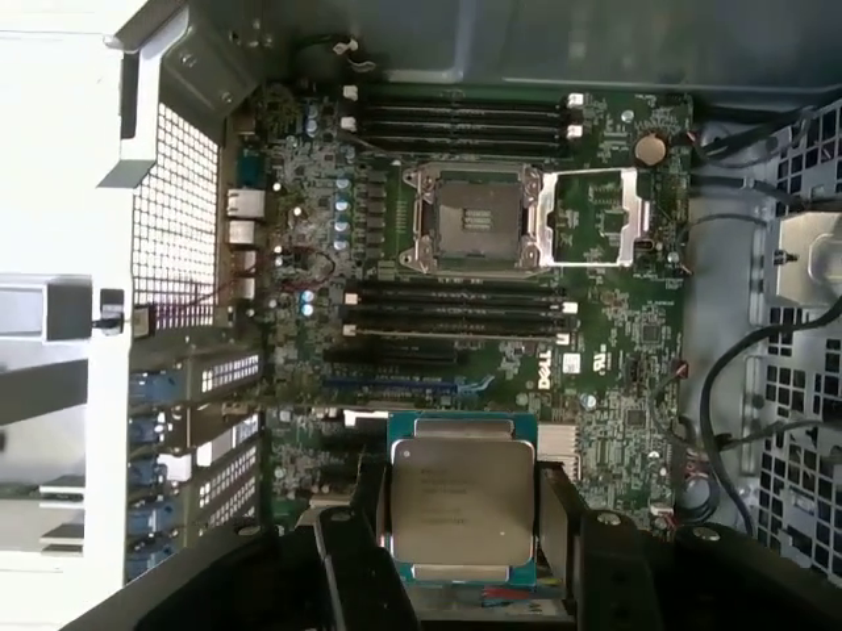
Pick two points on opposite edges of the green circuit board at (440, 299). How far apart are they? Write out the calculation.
Actual size ≈ 28.5 cm
Opposite edges: (266, 292), (681, 310)
Size in pixels = √((681 - 266)² + (310 - 292)²) = 415 px
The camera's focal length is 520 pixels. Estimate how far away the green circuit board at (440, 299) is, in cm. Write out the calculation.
Depth = focal length × actual size / size in pixels = 520 × 28.5 / 415 = 35.7 cm
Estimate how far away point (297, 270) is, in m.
0.355
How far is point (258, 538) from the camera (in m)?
0.101
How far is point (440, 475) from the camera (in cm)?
15.6
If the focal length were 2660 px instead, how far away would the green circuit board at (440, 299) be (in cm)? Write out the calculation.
Depth = focal length × actual size / size in pixels = 2660 × 28.5 / 415 = 182.7 cm
